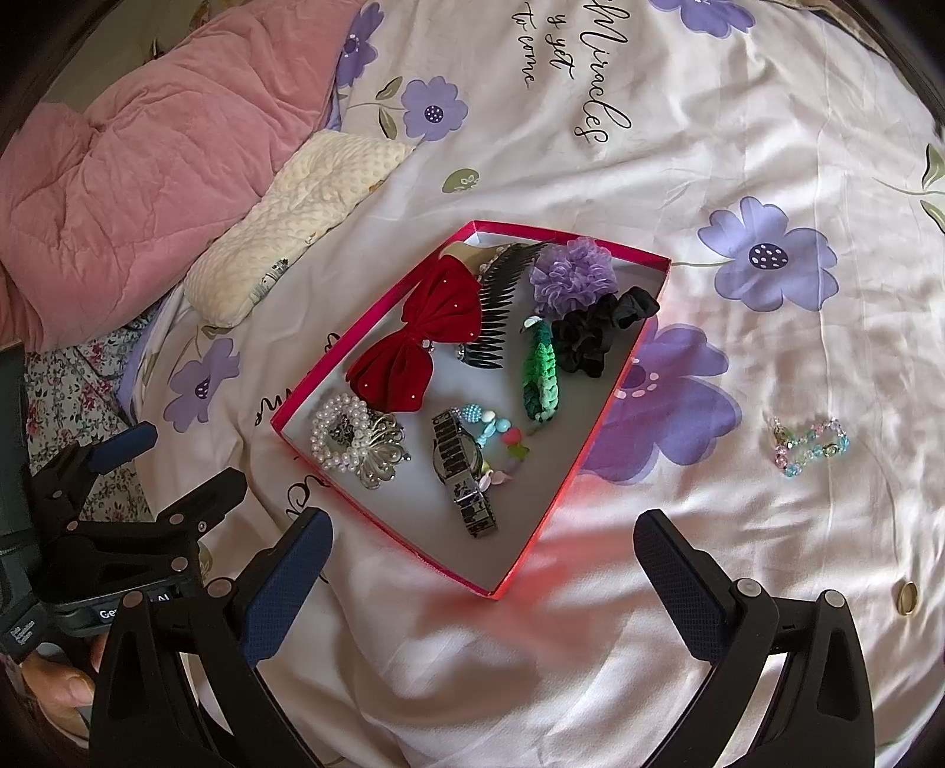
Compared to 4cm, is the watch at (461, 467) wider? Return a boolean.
false
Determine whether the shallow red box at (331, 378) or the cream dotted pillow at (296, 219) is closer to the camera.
Should be the shallow red box.
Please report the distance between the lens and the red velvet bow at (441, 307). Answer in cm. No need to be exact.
Maybe 26cm.
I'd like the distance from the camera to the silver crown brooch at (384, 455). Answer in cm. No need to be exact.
About 23cm from the camera.
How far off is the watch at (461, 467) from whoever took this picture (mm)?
It's about 204mm away.
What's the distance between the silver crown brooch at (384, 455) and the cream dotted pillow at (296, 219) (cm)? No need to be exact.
Around 44cm.
